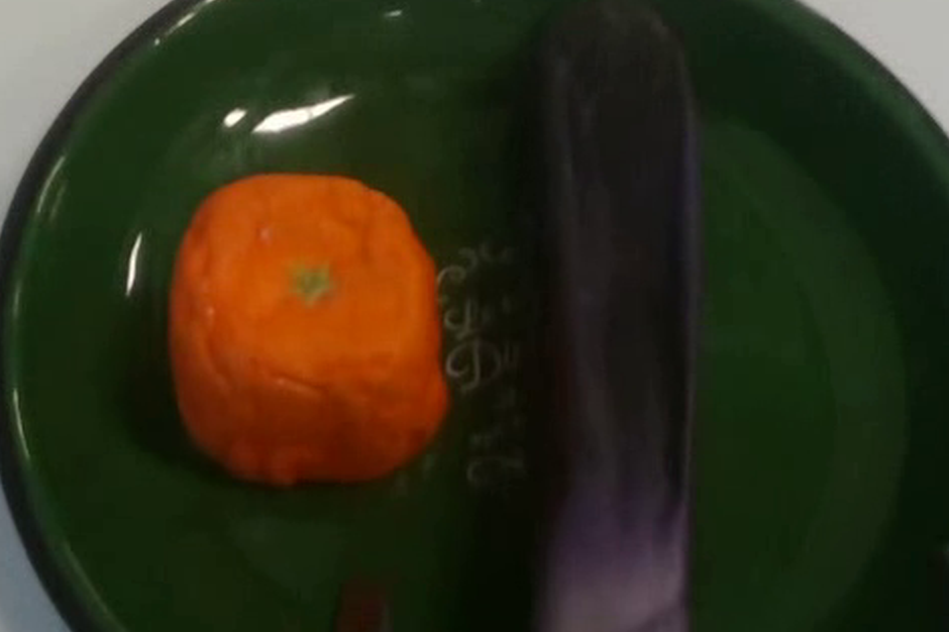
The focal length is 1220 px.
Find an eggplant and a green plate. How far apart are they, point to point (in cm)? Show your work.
Eggplant: at (616, 101), depth ≈ 27.3 cm
Green plate: at (867, 431), depth ≈ 27.6 cm
Gap in the image plane ≈ 9.3 cm
Depth gap = 27.6 − 27.3 = 0.3 cm
Total distance = √(gap in the image plane² + depth gap²) = √(9.3² + 0.3²) = 9.3 cm
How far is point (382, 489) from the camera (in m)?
0.269
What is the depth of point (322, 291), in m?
0.234
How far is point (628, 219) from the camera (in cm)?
26.1
